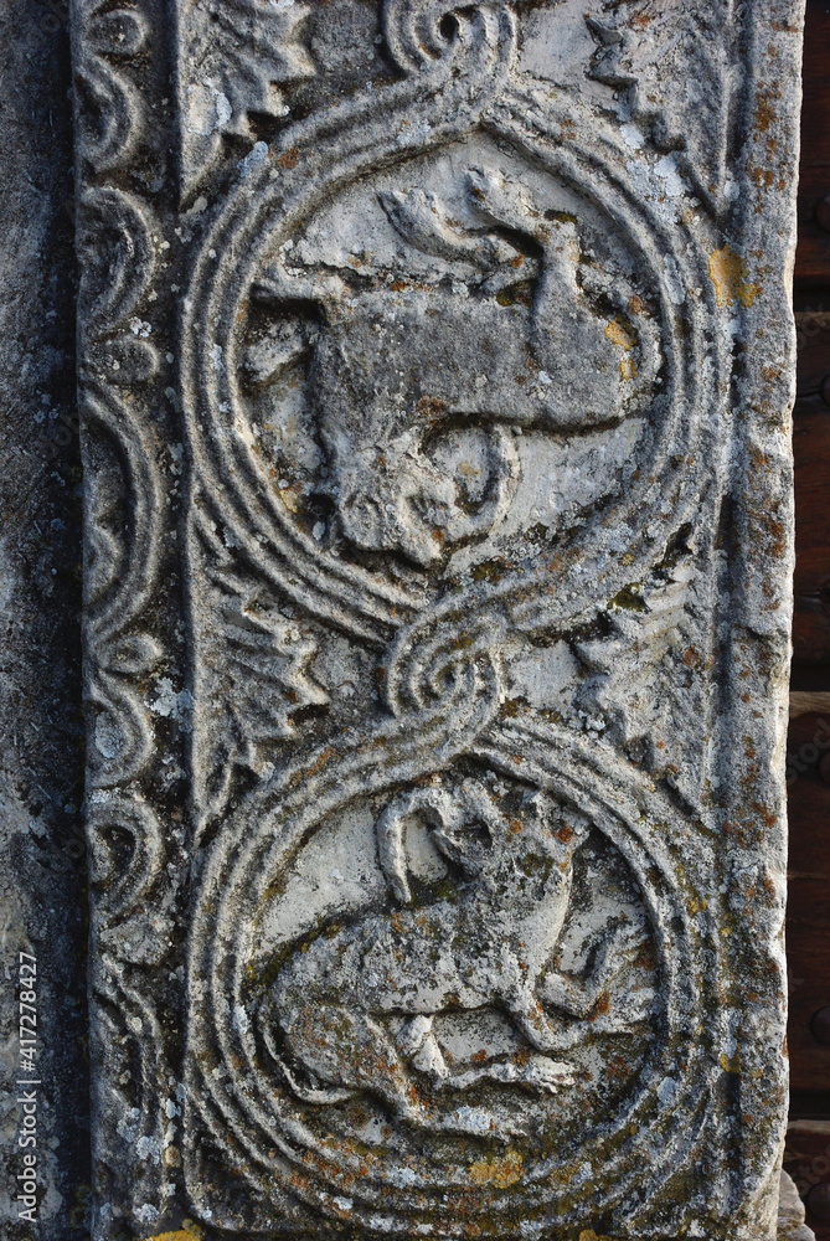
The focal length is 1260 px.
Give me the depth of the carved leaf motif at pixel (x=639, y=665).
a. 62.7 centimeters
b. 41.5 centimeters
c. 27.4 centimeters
a.
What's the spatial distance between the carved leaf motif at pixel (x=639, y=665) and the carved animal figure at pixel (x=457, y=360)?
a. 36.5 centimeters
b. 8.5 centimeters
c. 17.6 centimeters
c.
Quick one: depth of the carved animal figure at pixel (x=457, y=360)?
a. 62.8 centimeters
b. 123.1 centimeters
a.
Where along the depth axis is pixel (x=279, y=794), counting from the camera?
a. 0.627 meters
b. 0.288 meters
a.
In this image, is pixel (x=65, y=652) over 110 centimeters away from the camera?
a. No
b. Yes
a.
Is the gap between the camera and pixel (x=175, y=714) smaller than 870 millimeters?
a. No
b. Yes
b.
